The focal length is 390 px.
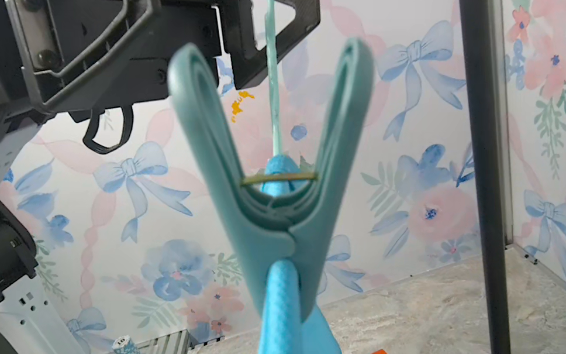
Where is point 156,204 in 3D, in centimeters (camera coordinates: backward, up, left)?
(-78.0, -5.6, 24.9)

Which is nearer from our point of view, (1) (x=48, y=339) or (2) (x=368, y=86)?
(2) (x=368, y=86)

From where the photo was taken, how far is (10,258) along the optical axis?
1.500 feet

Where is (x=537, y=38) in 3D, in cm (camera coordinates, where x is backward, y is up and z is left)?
(-62.9, 19.3, -39.2)

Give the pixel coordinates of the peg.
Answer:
(277, 191)

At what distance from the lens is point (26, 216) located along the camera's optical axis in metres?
0.770

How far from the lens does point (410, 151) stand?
78.6cm

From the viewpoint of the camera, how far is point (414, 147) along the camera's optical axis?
785 mm

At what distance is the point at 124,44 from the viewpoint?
18.1cm

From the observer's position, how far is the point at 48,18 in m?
0.186

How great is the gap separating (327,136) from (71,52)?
0.158 meters

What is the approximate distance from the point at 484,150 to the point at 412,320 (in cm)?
39.9

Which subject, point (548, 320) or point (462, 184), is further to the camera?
point (462, 184)

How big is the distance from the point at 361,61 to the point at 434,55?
2.452 feet

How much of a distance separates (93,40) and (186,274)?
70.2 centimetres

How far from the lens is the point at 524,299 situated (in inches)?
24.98

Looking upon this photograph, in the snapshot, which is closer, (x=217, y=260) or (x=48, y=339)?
(x=48, y=339)

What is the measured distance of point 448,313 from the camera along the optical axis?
660 millimetres
